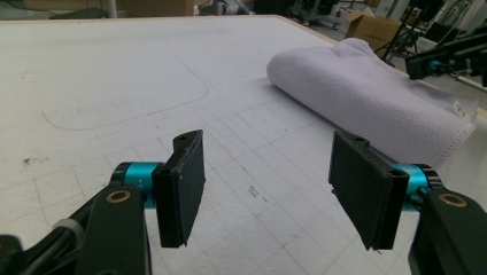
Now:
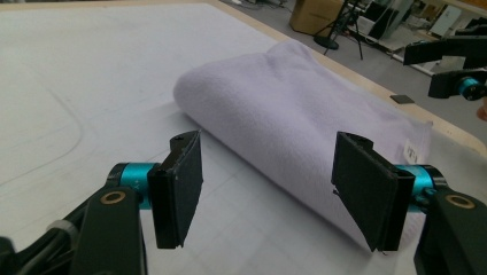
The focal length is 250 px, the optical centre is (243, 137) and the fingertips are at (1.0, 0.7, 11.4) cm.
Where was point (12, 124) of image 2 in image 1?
[167, 80]
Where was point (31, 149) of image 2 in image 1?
[181, 94]
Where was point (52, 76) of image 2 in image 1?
[182, 57]
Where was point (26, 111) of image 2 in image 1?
[173, 75]
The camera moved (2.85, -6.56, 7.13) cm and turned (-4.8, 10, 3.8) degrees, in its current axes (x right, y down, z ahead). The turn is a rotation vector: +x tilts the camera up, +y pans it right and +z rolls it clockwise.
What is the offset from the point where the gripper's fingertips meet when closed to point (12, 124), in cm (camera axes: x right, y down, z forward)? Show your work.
Same point in image 1: (167, 80)
Lens distortion: small
With the camera's turn undone = (167, 80) rotated by (4.8, -10, -3.8) degrees = (109, 59)
Parallax in x = 109 - 12 = 97 px
Pixels from centre = 109 - 243 = -134 px
Depth = (focal length · move right - pixels from centre · move ahead) / parallax = (250 · 2.85 - (-134) · 7.13) / 97 = (712.5 - (-955.42)) / 97 = 1667.92 / 97 = 17.2 cm
Right of the camera ≈ -16.1 cm
Down from the camera ≈ -0.9 cm
Offset = (right, down, depth) - fingertips = (-16.1, -0.9, 17.2) - (1.0, 0.7, 11.4) = (-17.1, -1.6, 5.8) cm
Between the fingers? no
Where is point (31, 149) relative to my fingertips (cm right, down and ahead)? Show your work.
Same point in image 1: (181, 94)
Lens distortion: small
With the camera's turn undone = (181, 94) rotated by (4.8, -10, -3.8) degrees = (127, 75)
Parallax in x = 127 - 31 = 96 px
Pixels from centre = 127 - 243 = -116 px
Depth = (focal length · move right - pixels from centre · move ahead) / parallax = (250 · 2.85 - (-116) · 7.13) / 96 = (712.5 - (-827.08)) / 96 = 1539.58 / 96 = 16.0 cm
Right of the camera = (x - centre x) · depth / focal length = (31 - 243) · 16.0 / 250 = -13.6 cm
Down from the camera = (y - centre y) · depth / focal length = (149 - 137) · 16.0 / 250 = 0.8 cm
Offset = (right, down, depth) - fingertips = (-13.6, 0.8, 16.0) - (1.0, 0.7, 11.4) = (-14.6, 0.1, 4.6) cm
Between the fingers? no
